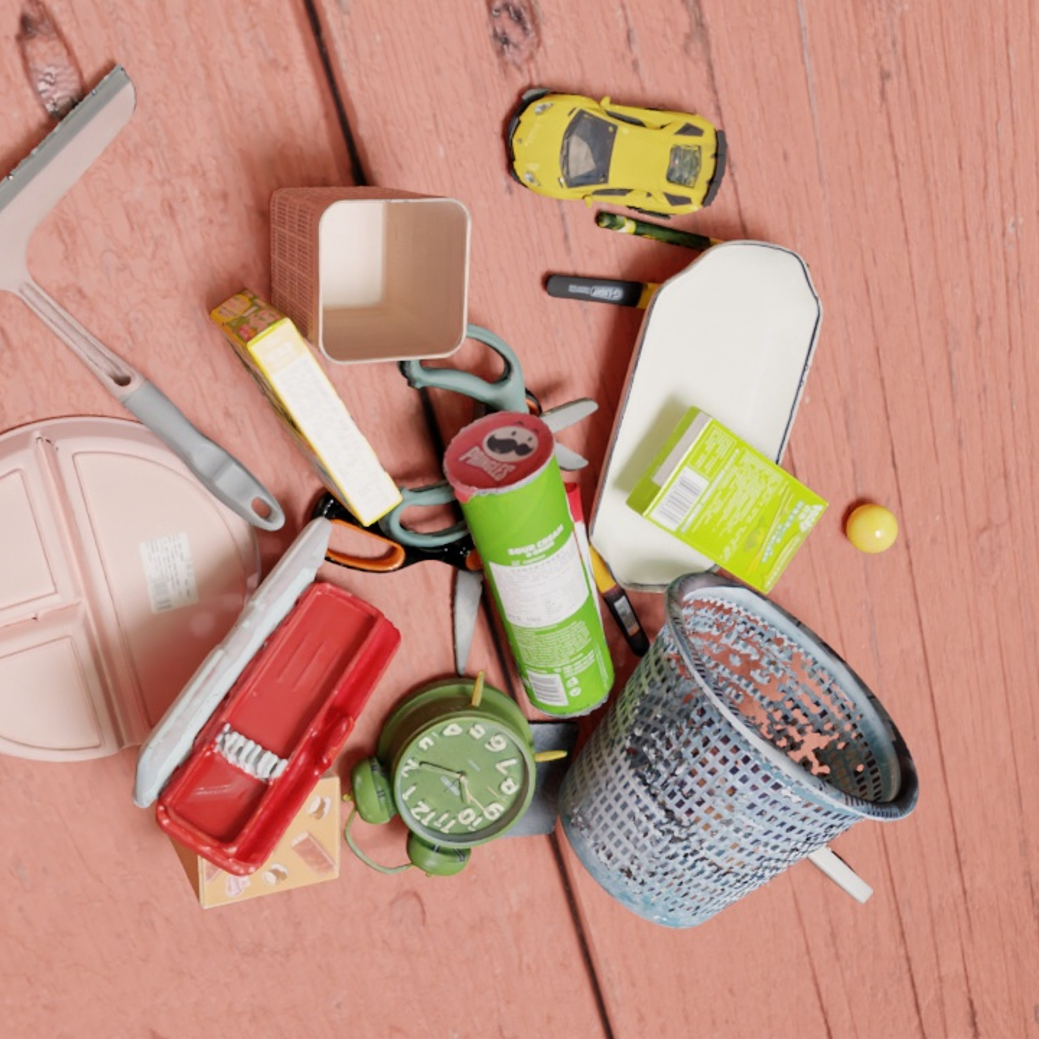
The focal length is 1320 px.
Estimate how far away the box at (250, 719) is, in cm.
80.7
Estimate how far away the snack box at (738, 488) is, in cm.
96.3
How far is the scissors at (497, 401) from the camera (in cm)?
86.6
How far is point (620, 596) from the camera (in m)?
0.999
